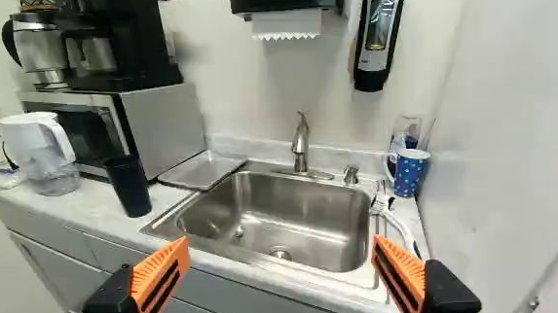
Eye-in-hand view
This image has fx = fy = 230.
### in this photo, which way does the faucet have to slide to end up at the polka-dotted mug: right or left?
Right

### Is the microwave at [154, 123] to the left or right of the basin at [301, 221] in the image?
Left

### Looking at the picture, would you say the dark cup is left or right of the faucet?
Left

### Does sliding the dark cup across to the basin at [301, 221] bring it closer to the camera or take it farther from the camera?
Farther

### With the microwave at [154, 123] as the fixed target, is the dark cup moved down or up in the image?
Up

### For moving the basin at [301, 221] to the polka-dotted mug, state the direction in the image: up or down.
Up

